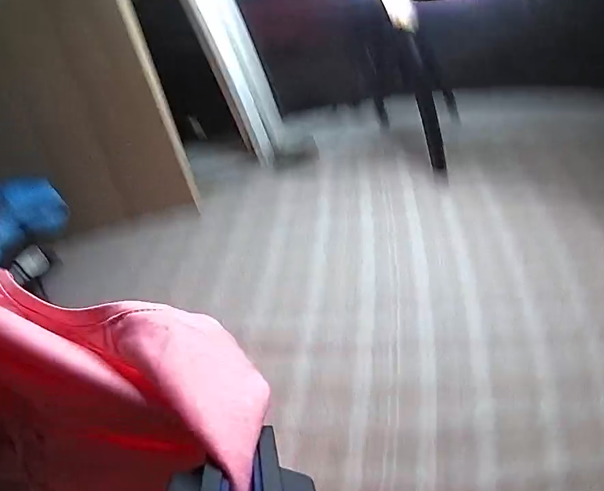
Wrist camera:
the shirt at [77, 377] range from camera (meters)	0.11
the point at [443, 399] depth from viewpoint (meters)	0.25
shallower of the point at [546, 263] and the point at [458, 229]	point at [546, 263]
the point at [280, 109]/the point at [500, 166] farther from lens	point at [280, 109]
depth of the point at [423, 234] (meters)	0.38
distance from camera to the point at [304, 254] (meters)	0.40
